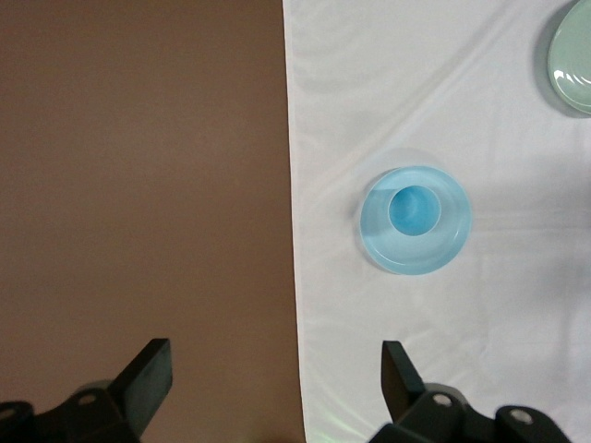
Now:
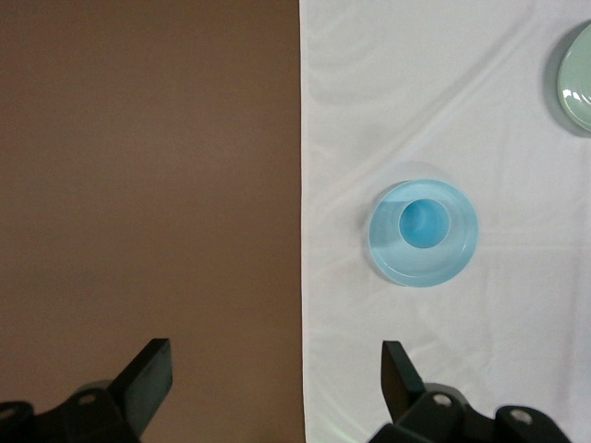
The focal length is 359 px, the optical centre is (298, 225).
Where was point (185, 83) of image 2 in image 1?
[169, 77]
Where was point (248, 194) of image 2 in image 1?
[238, 186]
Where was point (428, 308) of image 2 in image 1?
[423, 296]
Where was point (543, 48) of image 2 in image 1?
[532, 27]
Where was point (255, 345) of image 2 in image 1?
[250, 338]
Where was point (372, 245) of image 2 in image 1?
[364, 233]
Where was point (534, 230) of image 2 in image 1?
[527, 214]
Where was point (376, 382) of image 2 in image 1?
[373, 371]
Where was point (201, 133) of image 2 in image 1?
[188, 127]
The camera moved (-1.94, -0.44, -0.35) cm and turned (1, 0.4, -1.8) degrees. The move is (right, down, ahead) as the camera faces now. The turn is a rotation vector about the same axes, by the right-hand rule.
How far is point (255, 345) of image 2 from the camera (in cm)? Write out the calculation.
In image 1: (250, 338)
Lens distortion: small
Corrected for the turn = (250, 338) rotated by (-1, -0.4, 1.8) degrees = (244, 343)
Disparity in x = 244 - 255 = -11 px
Pixels from centre = 244 - 298 = -54 px
Depth = (focal length × move right - pixels from centre × move ahead) / disparity = (359 × (-1.94) - (-54) × (-0.35)) / (-11) = (-696.46 - 18.9) / (-11) = -715.36 / (-11) = 65.0 cm
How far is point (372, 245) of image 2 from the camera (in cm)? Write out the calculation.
In image 1: (364, 233)
Lens distortion: small
Corrected for the turn = (364, 233) rotated by (-1, -0.4, 1.8) degrees = (361, 241)
Disparity in x = 361 - 372 = -11 px
Pixels from centre = 361 - 298 = 63 px
Depth = (focal length × move right - pixels from centre × move ahead) / disparity = (359 × (-1.94) - 63 × (-0.35)) / (-11) = (-696.46 - (-22.05)) / (-11) = -674.41 / (-11) = 61.3 cm
